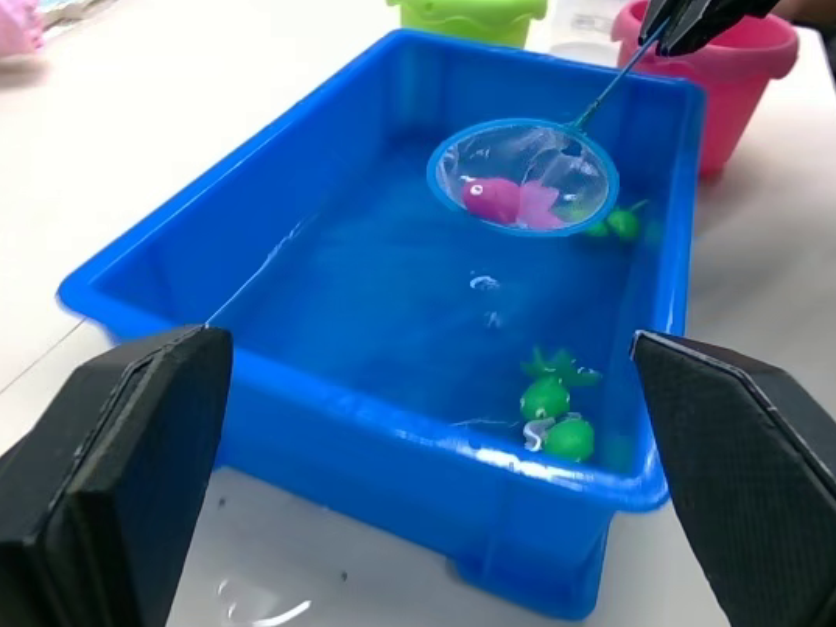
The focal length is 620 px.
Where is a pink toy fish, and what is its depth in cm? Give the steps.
Position in the image: (505, 203)
Endpoints: (462, 199), (552, 206)
Apparent size = sqrt((552 - 462)^2 + (206 - 199)^2) = 90 px
True size ≈ 3.1 cm
Depth = focal length * true size / apparent size = 620 * 3.1 / 90 = 21.4 cm
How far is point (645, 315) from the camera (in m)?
0.230
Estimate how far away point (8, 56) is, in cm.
53.9
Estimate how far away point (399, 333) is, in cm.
27.6
